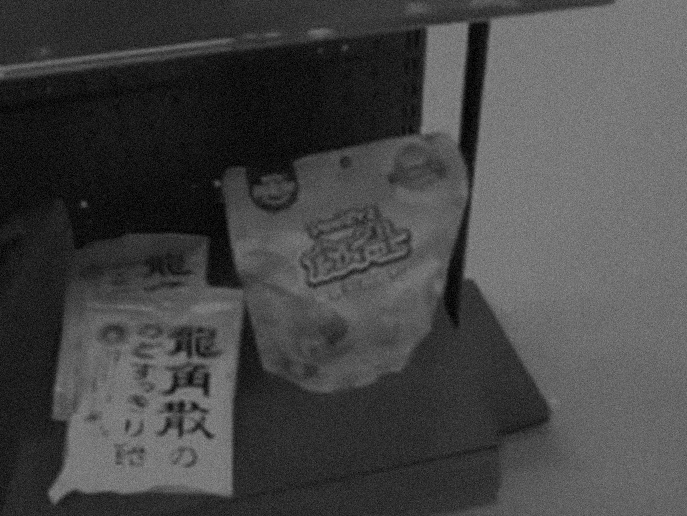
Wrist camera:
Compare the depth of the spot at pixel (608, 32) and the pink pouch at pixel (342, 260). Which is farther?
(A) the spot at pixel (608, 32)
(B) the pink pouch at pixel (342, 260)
A

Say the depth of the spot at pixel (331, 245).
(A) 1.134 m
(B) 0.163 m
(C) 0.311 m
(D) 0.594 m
D

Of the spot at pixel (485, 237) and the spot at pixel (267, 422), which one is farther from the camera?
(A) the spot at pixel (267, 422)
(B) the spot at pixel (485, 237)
B

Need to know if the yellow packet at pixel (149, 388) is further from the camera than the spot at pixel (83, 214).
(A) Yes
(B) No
B

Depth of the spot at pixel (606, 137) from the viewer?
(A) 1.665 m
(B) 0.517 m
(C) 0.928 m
A

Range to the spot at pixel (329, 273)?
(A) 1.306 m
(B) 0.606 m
B

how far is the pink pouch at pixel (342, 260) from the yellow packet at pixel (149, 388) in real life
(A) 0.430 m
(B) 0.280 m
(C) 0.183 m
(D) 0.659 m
C

